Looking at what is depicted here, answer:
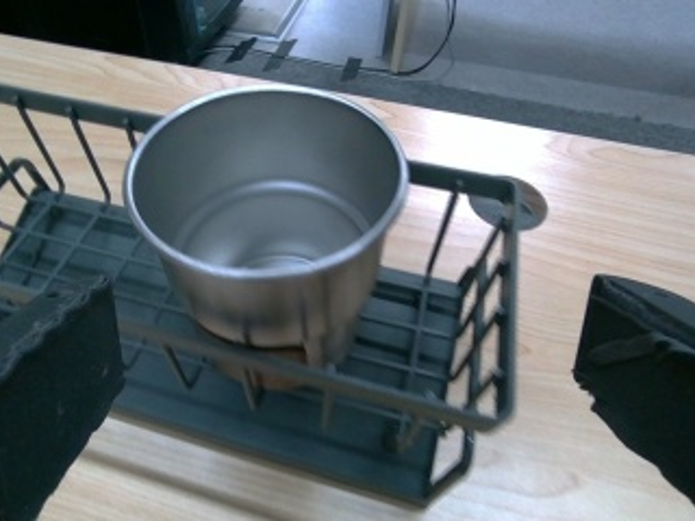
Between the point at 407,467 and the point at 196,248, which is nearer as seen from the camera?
the point at 196,248

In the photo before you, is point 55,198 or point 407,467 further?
point 55,198

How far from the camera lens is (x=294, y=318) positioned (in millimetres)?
131

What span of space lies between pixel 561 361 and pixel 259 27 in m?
1.738

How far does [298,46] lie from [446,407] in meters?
1.688

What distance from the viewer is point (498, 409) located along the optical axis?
133 millimetres

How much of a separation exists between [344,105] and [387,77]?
1.483 m

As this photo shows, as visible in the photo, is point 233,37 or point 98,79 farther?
point 233,37

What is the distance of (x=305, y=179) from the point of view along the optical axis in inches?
6.90

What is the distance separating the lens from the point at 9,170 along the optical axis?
213mm

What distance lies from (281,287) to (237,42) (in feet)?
5.635

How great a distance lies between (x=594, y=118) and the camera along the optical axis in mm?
1454

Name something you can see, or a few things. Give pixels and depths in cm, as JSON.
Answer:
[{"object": "shiny steel cup", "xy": [268, 222], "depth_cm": 18.2}]

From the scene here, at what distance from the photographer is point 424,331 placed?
8.40 inches

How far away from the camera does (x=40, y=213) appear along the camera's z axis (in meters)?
0.222

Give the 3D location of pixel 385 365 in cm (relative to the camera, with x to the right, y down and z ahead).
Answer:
(1.6, 4.5, 20.6)

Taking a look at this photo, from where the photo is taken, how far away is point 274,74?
150.6 centimetres

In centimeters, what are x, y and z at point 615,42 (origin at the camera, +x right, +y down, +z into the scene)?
(92.7, -76.0, 171.6)
